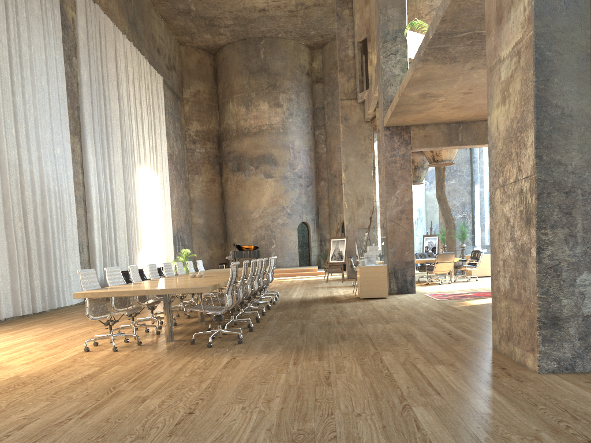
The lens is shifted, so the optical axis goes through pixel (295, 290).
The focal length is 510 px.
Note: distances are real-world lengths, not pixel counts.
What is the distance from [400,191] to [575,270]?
25.7 ft

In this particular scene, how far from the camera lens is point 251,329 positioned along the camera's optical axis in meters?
7.27

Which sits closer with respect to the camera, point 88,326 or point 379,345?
point 379,345

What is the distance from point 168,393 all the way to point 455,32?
5.77 meters

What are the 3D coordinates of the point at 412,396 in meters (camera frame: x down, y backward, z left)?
(0.79, -3.75, -0.86)

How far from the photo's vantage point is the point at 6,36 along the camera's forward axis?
10.4 m

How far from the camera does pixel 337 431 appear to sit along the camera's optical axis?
3.11 m

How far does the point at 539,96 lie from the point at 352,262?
35.1 feet

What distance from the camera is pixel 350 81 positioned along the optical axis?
60.2 ft

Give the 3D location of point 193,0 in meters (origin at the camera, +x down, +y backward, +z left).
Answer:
(-11.84, -20.71, 4.16)

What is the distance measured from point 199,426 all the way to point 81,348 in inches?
153

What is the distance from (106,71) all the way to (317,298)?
1004cm

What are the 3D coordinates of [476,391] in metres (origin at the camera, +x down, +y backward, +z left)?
(0.76, -3.80, -1.35)

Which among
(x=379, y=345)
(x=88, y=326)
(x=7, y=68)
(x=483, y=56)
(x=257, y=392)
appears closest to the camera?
(x=257, y=392)

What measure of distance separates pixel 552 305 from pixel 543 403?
106 cm

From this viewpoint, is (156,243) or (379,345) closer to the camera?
(379,345)

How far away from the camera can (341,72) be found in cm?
1836

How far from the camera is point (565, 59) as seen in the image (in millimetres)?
4006

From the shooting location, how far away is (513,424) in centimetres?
308

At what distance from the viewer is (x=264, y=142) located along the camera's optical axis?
24947mm

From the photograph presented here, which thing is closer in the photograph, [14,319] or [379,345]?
[379,345]

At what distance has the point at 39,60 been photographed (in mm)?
11641

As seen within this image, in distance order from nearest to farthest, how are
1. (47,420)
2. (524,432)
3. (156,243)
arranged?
(524,432) → (47,420) → (156,243)
